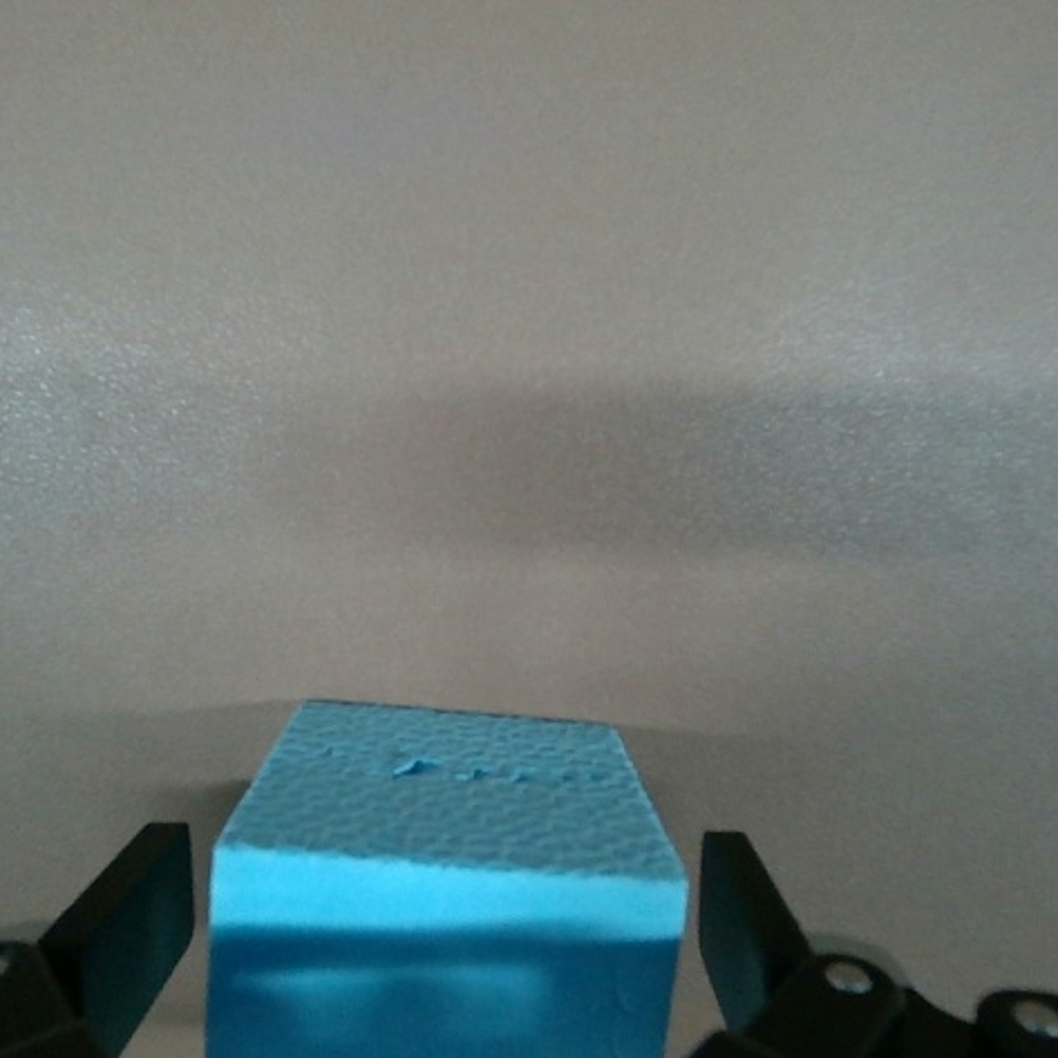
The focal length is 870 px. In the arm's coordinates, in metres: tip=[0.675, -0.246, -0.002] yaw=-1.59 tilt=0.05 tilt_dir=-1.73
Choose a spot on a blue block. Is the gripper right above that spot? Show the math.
Blue block: at (452, 889)
Going straight down, the gripper lands at: (447, 863)
Gap right in the image ≈ 0.002 m
Gap up in the image ≈ 0.025 m (measured in the arm's xy plane; from this camera angle, the point appears below the landing spot)
Image right, in the arm's axes = (cos(yaw), sin(yaw)) = (cos(-1.59), sin(-1.59)) = (-0.019, -1.000)
Image up, in the arm's axes = (-sin(yaw), cos(yaw)) = (1.000, -0.019)
Move = gap right × image right + gap up × image up = 0.002 × (-0.019, -1.000) + 0.025 × (1.000, -0.019) = (0.025, -0.002) m
New position = tip + move = (0.675, -0.246) + (0.025, -0.002) = (0.700, -0.248) m
Length of the move = √(0.025² + (-0.002)²) = 0.025 m
Lined up (within 0.02 m)? 0.025 ≥ 0.02, so no
